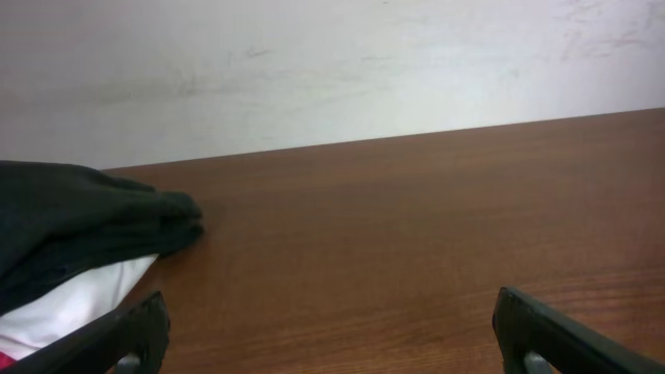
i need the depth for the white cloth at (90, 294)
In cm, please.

28.4

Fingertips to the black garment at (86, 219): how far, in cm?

27.6

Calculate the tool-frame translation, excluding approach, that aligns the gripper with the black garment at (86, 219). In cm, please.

left: 20.6, then down: 7.5

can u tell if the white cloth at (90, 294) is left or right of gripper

left

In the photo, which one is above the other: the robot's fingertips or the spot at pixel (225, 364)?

the robot's fingertips

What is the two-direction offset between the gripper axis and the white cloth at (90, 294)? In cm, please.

left: 20.6, then down: 13.5

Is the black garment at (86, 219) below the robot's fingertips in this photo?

no

